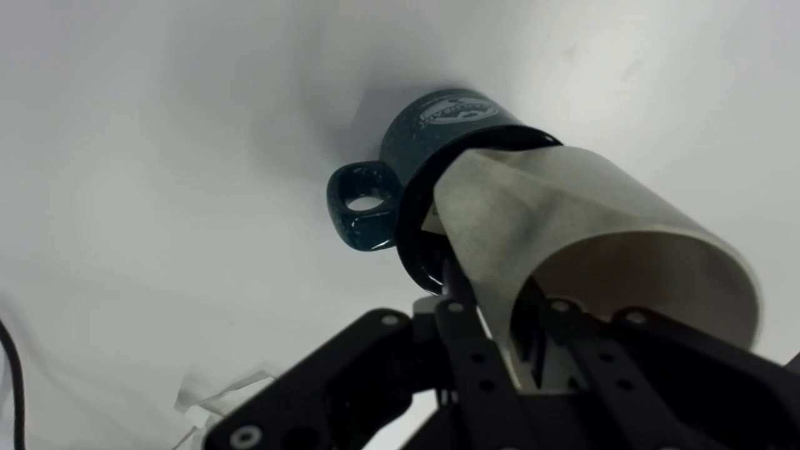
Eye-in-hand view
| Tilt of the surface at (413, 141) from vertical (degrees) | 5 |
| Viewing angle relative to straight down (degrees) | 33 |
